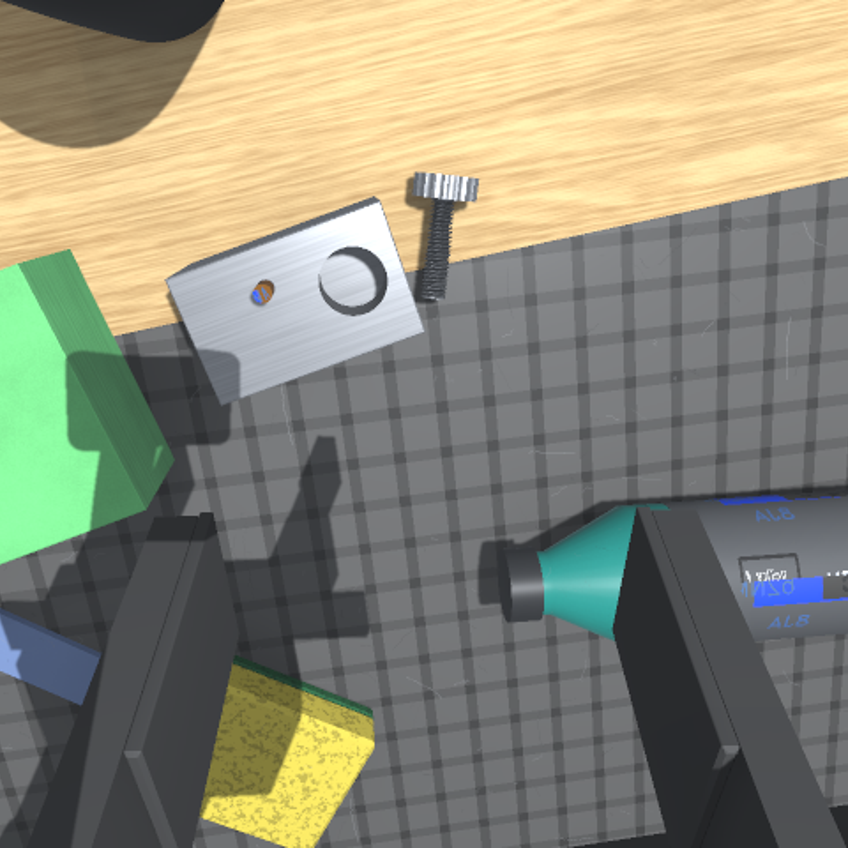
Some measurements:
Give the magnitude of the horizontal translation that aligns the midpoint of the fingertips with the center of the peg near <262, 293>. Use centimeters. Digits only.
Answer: 3.5
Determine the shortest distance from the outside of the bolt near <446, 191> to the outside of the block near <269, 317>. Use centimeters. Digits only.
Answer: 0.4
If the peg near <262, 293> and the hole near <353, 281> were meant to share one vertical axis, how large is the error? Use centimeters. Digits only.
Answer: 2.9
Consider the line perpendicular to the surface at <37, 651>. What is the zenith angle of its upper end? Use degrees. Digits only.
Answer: 0
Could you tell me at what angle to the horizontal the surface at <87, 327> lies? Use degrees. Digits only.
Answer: 90
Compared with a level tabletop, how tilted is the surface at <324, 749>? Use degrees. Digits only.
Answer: 0
